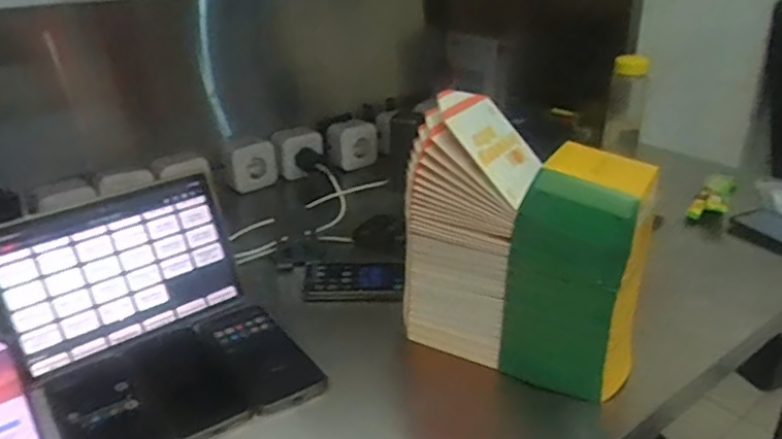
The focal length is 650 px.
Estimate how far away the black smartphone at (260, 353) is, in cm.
71.1
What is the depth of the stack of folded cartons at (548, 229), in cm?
67.3
